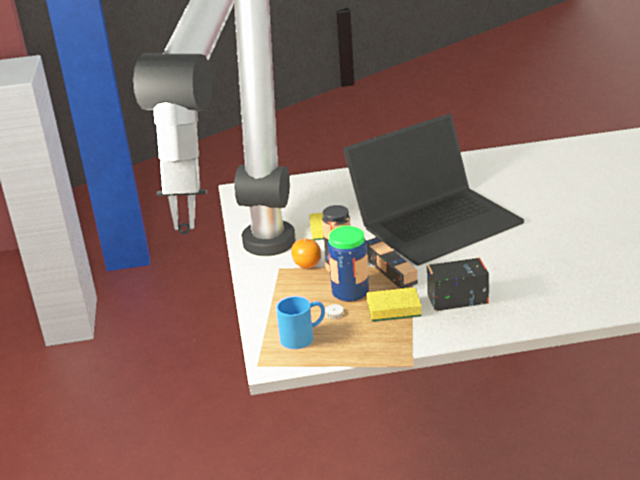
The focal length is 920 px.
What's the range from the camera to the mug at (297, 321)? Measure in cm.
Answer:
184
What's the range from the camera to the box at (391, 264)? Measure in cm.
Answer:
206
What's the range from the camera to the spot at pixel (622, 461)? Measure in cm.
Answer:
263
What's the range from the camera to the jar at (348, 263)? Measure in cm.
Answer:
195
